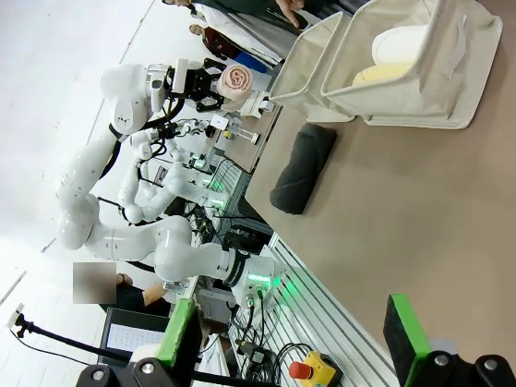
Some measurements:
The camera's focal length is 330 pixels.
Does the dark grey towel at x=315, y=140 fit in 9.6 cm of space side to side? Yep.
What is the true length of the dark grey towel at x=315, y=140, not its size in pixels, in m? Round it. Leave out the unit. 0.21
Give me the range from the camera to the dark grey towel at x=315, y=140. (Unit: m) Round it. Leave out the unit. 0.72
